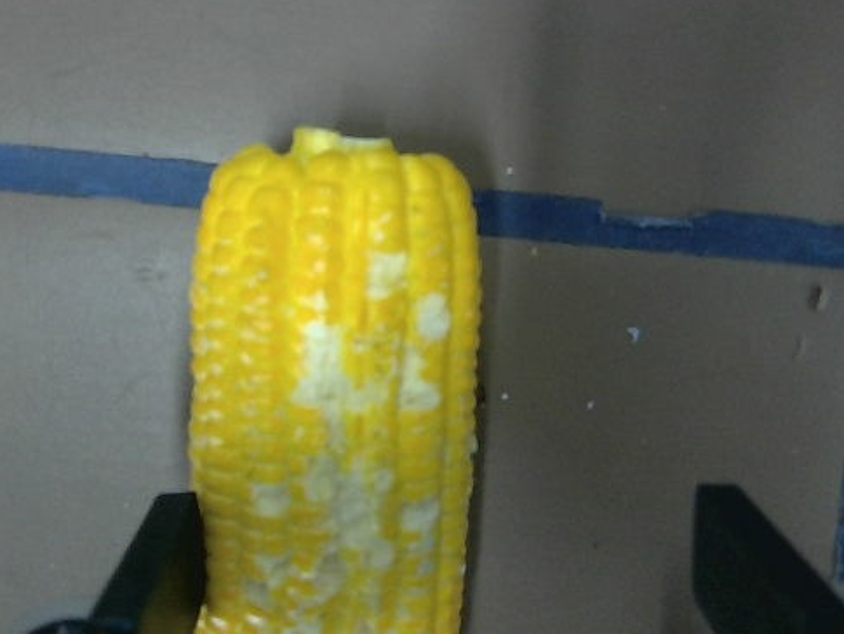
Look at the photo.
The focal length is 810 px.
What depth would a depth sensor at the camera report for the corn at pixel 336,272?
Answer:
It's roughly 0.130 m from the lens.
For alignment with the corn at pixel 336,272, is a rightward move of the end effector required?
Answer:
No.
